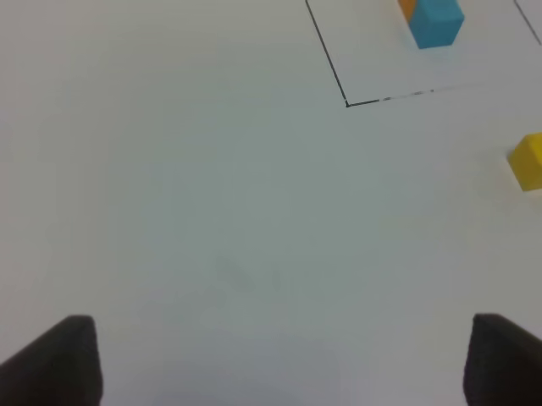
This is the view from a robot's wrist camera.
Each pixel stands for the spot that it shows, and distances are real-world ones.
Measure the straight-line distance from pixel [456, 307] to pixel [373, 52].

Approx. 28.1 cm.

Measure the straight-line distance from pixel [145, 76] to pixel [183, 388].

Approx. 31.2 cm.

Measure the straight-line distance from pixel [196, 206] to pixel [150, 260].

Approx. 6.3 cm.

